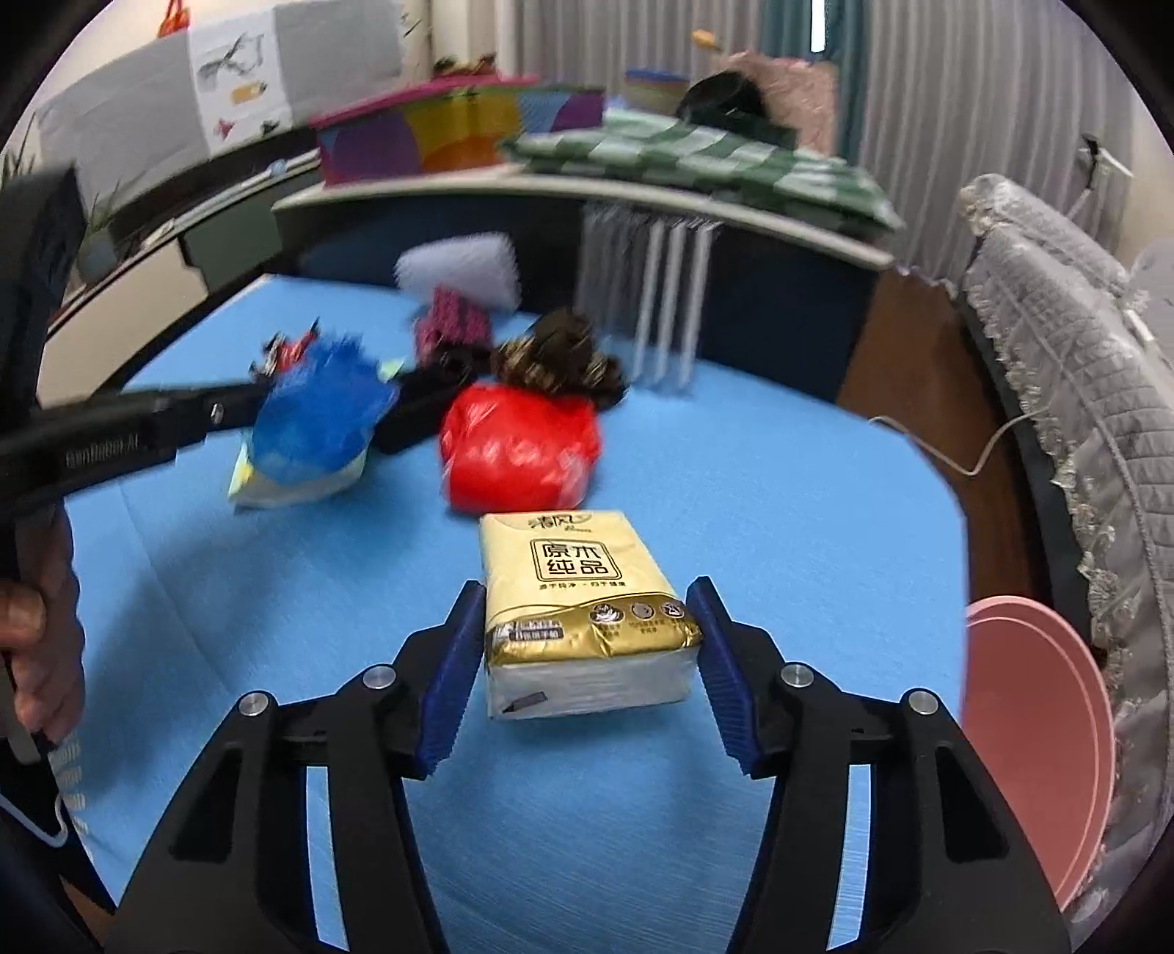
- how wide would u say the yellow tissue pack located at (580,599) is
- 5.1 centimeters.
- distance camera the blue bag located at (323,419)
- 13.0 centimeters.
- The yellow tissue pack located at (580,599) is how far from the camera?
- 11.0 centimeters.
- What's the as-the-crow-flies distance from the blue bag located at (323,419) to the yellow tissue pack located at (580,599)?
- 10.1 centimeters.
